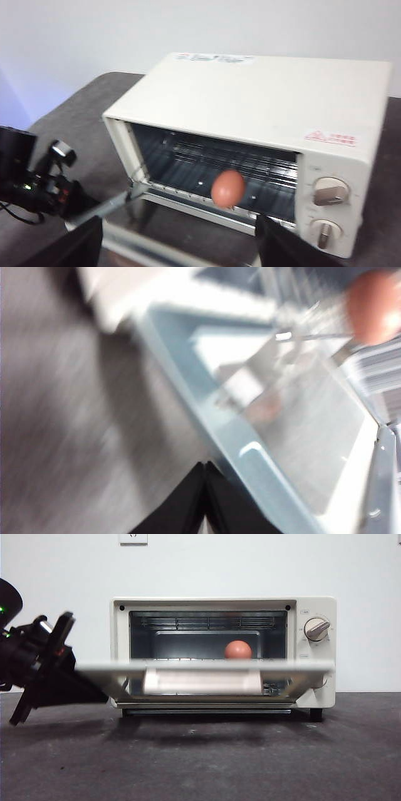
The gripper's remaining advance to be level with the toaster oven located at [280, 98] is 31.6 cm.
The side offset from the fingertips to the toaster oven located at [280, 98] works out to 13.4 cm right.
